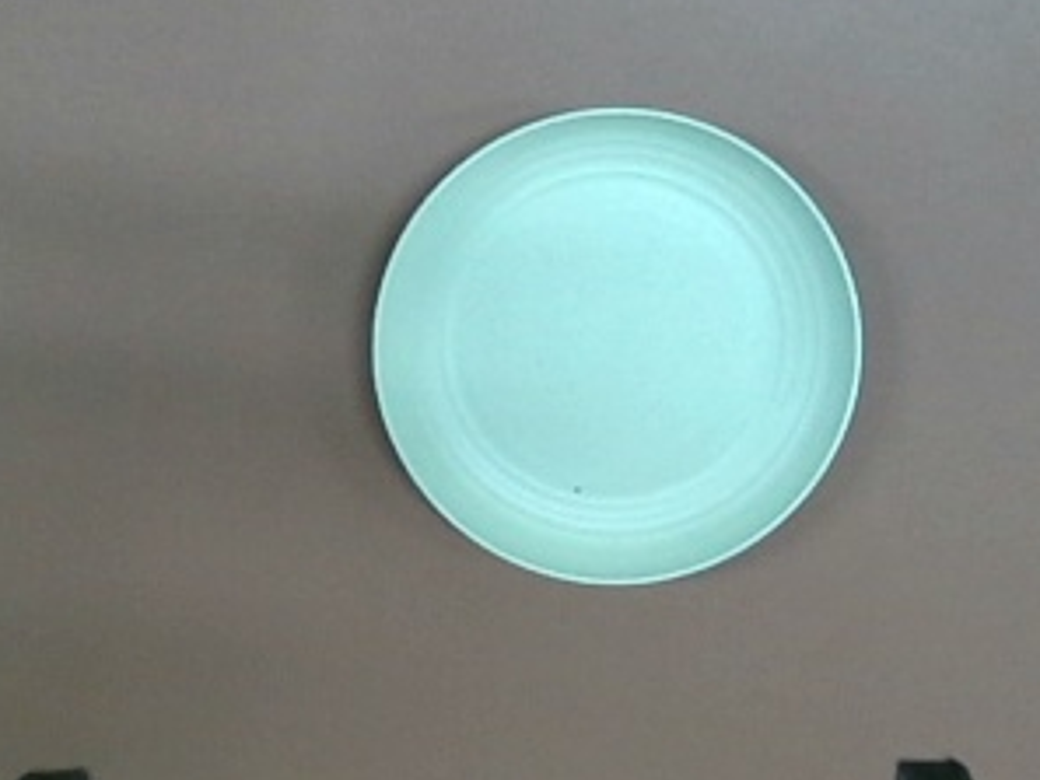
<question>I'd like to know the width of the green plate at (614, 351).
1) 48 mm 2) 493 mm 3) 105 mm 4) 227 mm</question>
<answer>4)</answer>
